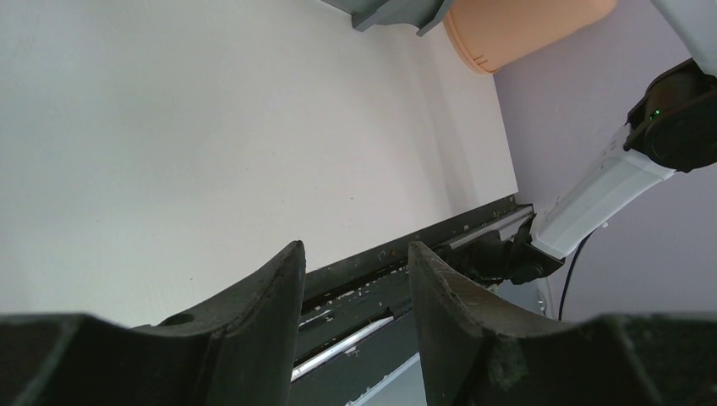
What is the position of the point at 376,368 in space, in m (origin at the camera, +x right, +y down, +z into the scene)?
(0.020, 0.201, 0.445)

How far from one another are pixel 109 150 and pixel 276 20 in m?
0.238

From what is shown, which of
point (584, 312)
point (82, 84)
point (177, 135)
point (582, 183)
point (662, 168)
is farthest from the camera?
point (584, 312)

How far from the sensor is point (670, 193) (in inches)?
26.44

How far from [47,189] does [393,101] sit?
426mm

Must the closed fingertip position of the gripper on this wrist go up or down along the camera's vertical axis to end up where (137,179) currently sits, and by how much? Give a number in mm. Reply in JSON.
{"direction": "up", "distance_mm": 38}

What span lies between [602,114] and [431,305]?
2.640ft

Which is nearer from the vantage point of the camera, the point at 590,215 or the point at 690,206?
the point at 590,215

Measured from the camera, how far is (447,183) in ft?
2.054

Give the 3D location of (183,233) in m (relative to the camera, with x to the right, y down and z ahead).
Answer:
(-0.155, 0.026, 0.318)

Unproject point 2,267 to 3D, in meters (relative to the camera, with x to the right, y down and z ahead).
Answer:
(-0.234, 0.041, 0.236)

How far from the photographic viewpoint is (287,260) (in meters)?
0.115

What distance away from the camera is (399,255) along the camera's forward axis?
518 mm

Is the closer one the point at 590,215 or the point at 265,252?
the point at 265,252

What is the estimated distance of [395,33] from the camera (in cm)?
57.5

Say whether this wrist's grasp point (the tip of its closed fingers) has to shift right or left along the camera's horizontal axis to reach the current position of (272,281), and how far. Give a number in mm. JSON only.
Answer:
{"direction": "left", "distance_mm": 22}

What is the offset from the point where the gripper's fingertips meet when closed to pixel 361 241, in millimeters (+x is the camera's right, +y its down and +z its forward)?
(3, 29, 317)

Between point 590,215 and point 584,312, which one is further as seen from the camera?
point 584,312

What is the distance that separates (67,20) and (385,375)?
1.555 feet

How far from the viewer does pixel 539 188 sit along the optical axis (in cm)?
83.1

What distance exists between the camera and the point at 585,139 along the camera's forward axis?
74.8 centimetres

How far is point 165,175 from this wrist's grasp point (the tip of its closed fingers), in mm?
238

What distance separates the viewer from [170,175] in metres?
0.316

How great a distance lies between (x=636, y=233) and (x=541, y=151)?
0.809ft

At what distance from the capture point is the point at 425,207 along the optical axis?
57.3 centimetres

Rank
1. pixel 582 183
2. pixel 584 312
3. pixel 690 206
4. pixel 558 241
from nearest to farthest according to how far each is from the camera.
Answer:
pixel 582 183 < pixel 558 241 < pixel 690 206 < pixel 584 312
